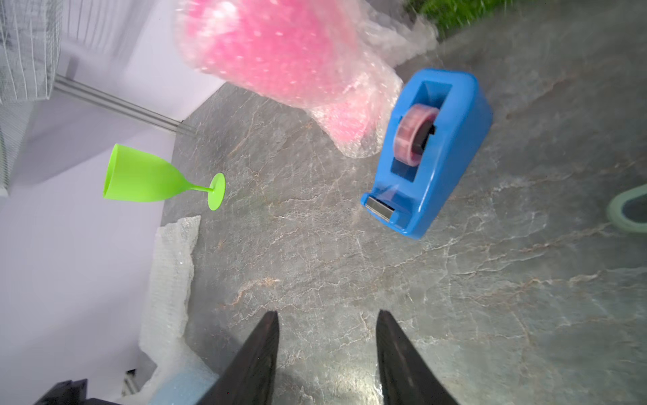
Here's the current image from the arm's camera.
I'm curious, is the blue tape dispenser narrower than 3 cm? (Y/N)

N

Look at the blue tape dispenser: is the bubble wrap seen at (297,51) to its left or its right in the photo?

left

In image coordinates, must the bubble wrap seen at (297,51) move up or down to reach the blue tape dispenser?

down

